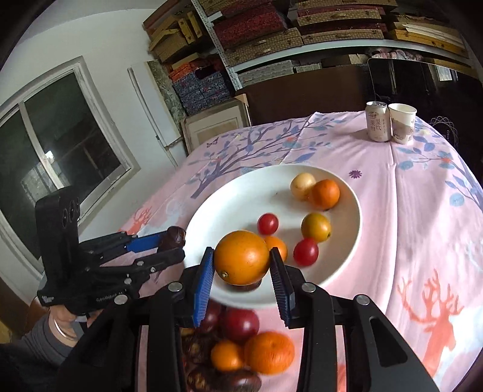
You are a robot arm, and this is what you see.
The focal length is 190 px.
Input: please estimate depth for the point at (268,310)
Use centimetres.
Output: Roughly 18.5 centimetres
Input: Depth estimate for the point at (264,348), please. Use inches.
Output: Roughly 4.8 inches
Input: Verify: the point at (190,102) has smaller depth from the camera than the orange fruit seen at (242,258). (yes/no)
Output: No
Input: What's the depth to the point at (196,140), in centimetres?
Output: Roughly 147.6 centimetres
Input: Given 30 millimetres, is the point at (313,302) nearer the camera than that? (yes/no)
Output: No
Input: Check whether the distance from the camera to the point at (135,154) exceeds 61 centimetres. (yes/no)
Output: Yes
